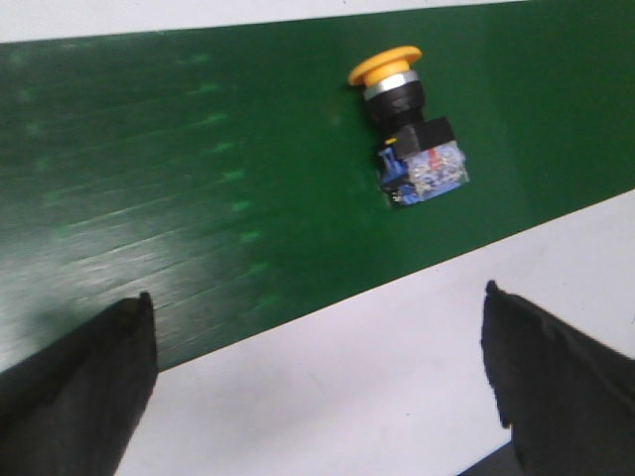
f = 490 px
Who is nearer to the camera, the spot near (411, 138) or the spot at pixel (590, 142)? the spot near (411, 138)
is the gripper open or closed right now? it's open, with a wide gap between the two dark fingers.
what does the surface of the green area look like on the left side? it's shiny there, with blurry pale streaks of reflected light.
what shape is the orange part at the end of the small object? round and flat, like a disc
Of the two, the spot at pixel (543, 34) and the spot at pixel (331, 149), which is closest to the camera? the spot at pixel (331, 149)
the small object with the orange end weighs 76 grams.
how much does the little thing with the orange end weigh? it weighs 76 grams.
